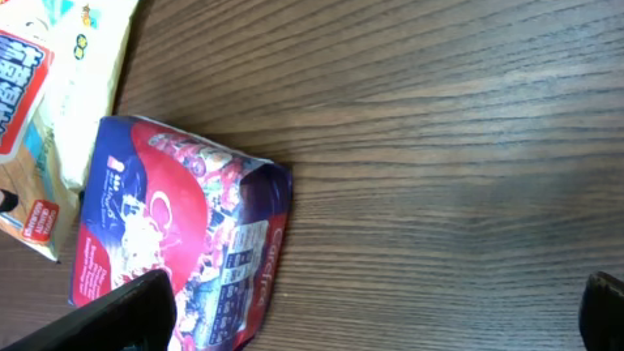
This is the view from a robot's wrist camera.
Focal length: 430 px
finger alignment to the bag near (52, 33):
240mm left and 14mm up.
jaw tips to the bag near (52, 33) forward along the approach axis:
242mm.
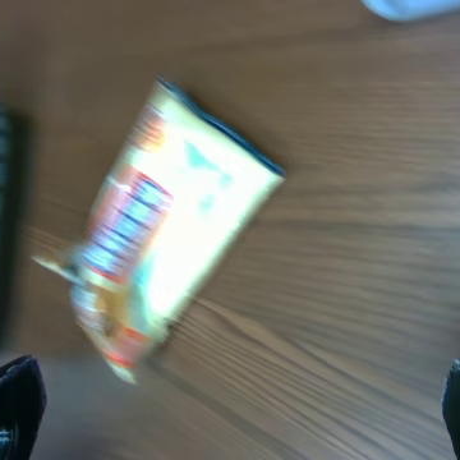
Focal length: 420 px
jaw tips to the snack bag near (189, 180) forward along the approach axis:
231mm.
